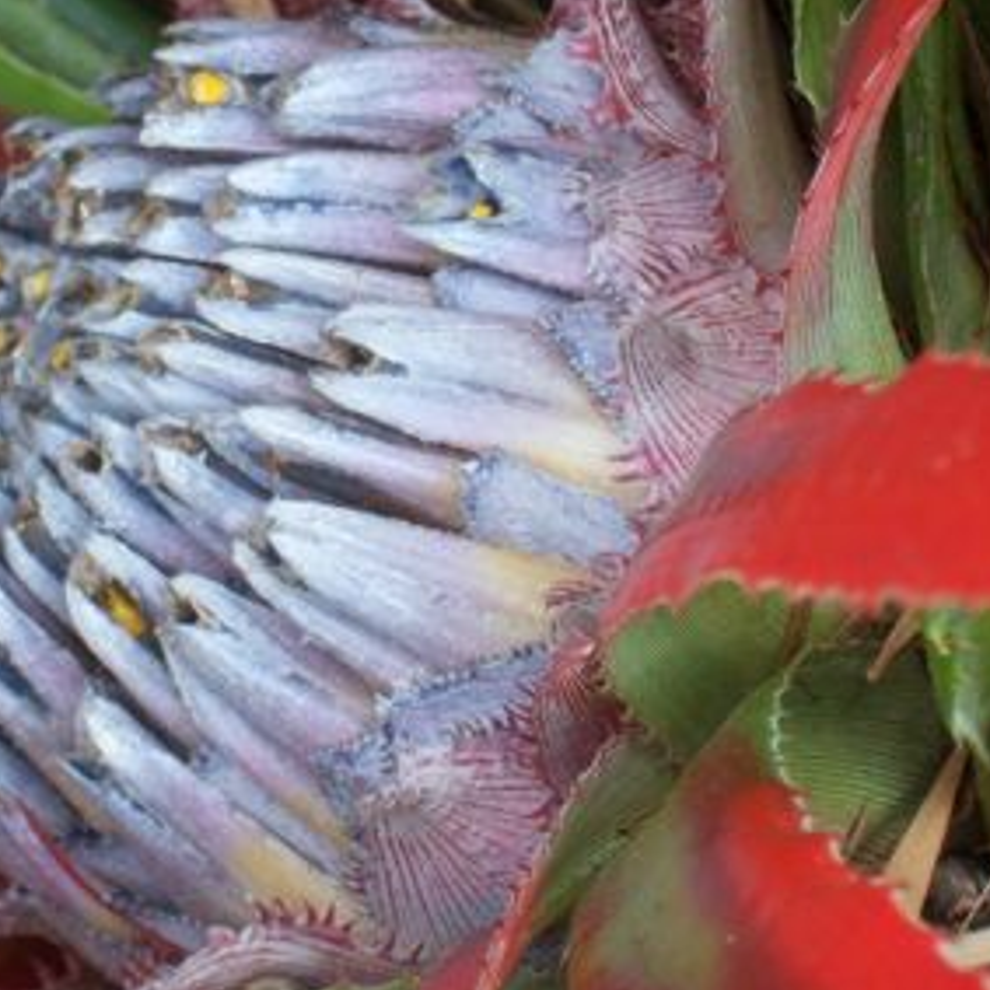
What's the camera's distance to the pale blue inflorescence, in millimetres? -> 605 mm
